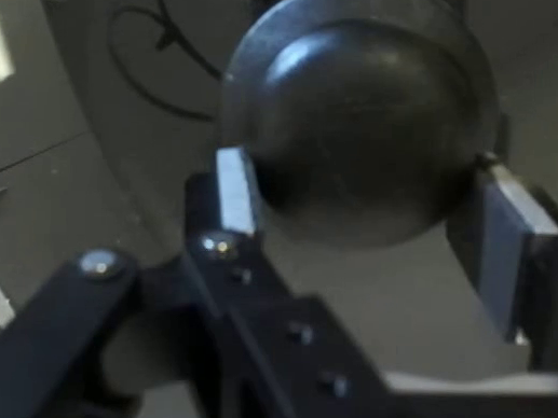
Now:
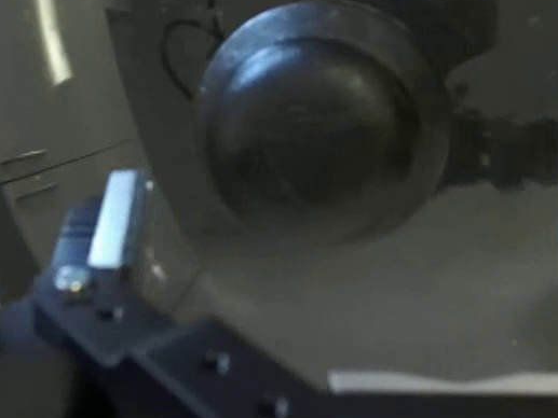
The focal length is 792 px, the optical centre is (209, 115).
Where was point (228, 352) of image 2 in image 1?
on the gripper
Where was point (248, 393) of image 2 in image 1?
on the gripper
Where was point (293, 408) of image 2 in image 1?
on the gripper
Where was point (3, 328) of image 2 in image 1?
on the gripper
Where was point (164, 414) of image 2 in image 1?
on the gripper
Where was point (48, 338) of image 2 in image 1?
on the gripper
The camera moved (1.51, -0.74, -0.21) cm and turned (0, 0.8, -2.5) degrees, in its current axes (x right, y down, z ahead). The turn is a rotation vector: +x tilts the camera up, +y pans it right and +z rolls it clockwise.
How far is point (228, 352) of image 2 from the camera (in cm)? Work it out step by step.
Match in image 1: it moves with the camera, so can't triangulate
Depth by eye ≈ 9.5 cm
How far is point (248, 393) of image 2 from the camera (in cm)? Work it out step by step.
Match in image 1: it moves with the camera, so can't triangulate
Depth by eye ≈ 8.8 cm
